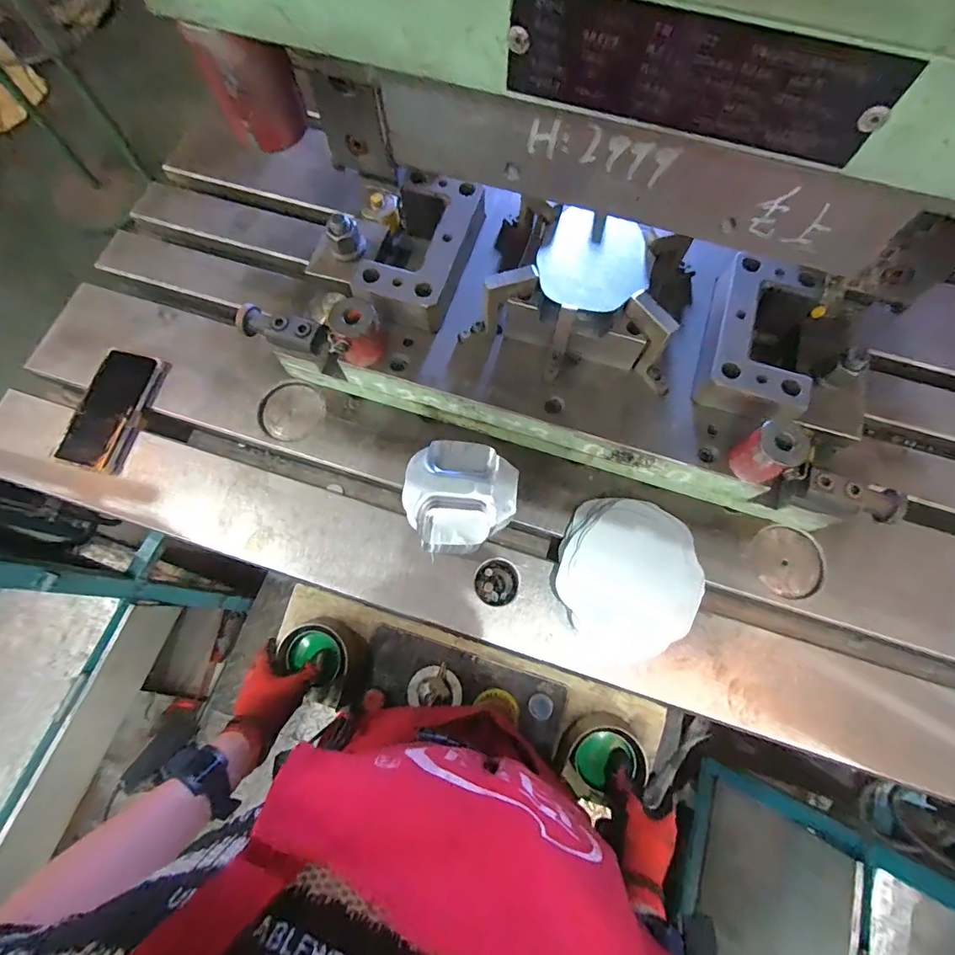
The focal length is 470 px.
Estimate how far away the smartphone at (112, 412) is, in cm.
61.8
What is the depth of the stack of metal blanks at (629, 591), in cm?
53.7
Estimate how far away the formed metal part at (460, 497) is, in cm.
49.5
